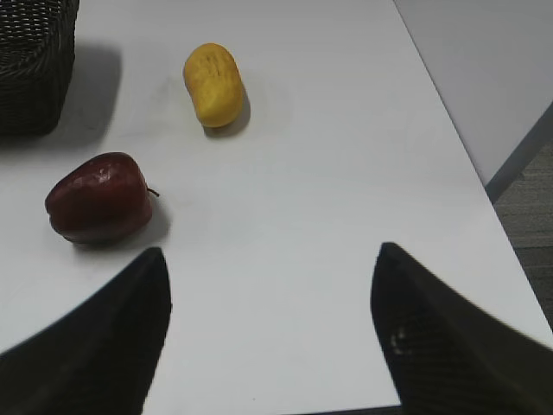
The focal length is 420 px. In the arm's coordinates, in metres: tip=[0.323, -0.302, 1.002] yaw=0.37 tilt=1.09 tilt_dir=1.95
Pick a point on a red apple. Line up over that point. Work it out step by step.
Red apple: pixel (99, 197)
Where the gripper would land: below the picture
Gap right in the picture ≈ -0.143 m
Gap up in the picture ≈ 0.160 m
Picture right, in the arm's axes = (cos(yaw), sin(yaw)) = (cos(0.37), sin(0.37)) = (0.932, 0.362)
Picture up, in the arm's axes = (-sin(yaw), cos(yaw)) = (-0.362, 0.932)
Move = gap right * picture right + gap up * picture up = -0.143 * (0.932, 0.362) + 0.160 * (-0.362, 0.932) = (-0.191, 0.097) m
New position = tip + move = (0.323, -0.302) + (-0.191, 0.097) = (0.132, -0.205) m
Distance to move = sqrt((-0.191)^2 + 0.097^2) = 0.214 m
Lined up before moving (within 0.02 m)? 0.214 >= 0.02, so no
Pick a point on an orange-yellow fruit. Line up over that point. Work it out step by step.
Orange-yellow fruit: pixel (213, 84)
Where the gripper would land: below the picture
Gap right in the picture ≈ -0.063 m
Gap up in the picture ≈ 0.325 m
Picture right, in the arm's axes = (cos(yaw), sin(yaw)) = (cos(0.37), sin(0.37)) = (0.932, 0.362)
Picture up, in the arm's axes = (-sin(yaw), cos(yaw)) = (-0.362, 0.932)
Move = gap right * picture right + gap up * picture up = -0.063 * (0.932, 0.362) + 0.325 * (-0.362, 0.932) = (-0.176, 0.280) m
New position = tip + move = (0.323, -0.302) + (-0.176, 0.280) = (0.147, -0.022) m
Distance to move = sqrt((-0.176)^2 + 0.280^2) = 0.331 m
Lined up before moving (within 0.02 m)? 0.331 >= 0.02, so no
